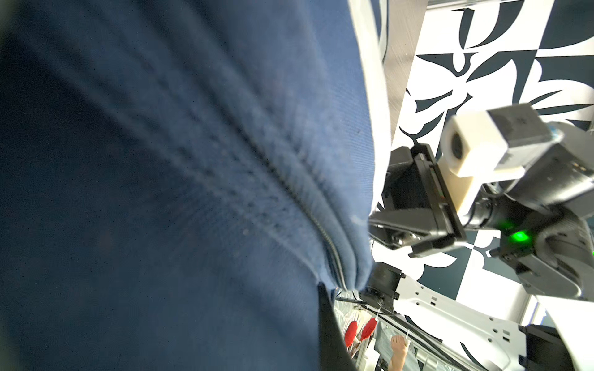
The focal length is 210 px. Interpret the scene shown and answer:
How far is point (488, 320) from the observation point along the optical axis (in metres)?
0.345

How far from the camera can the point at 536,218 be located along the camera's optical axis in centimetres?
19.6

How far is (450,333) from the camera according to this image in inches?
15.06

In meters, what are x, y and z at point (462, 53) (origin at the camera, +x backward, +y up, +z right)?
(-0.656, 0.368, 0.502)

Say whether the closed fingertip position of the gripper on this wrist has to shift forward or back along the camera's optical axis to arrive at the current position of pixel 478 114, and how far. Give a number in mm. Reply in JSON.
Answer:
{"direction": "forward", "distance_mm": 37}

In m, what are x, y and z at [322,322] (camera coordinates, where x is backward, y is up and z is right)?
(-0.068, -0.044, 0.006)

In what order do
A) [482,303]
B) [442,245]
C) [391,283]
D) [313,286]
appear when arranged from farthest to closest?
[482,303] → [391,283] → [442,245] → [313,286]

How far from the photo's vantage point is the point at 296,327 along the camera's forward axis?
2.52 inches

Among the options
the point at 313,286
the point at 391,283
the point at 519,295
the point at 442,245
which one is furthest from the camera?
the point at 519,295

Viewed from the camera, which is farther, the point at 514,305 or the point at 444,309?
the point at 514,305

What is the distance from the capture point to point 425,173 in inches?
7.48

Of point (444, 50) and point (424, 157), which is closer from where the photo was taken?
point (424, 157)

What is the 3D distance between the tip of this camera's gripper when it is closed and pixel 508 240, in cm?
24.4

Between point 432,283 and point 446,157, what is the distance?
734 mm

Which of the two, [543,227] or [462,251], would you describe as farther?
[462,251]

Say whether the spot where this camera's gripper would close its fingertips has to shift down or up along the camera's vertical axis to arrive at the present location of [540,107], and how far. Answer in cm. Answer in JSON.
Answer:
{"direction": "up", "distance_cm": 23.0}

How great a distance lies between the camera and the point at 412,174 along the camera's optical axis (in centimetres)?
19.8

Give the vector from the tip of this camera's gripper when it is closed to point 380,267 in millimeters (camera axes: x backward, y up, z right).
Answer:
(-374, -138, 175)

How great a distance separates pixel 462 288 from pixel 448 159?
28.86 inches

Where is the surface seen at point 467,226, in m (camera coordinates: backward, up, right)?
(-0.201, -0.044, 0.159)

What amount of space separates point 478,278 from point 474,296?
0.183ft

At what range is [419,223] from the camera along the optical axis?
0.559 ft

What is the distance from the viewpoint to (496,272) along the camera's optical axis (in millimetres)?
612

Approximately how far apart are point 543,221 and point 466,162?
14.0 centimetres

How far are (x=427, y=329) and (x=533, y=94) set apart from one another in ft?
2.124

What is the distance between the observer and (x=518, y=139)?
0.117m

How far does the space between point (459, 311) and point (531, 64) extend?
65.5 centimetres
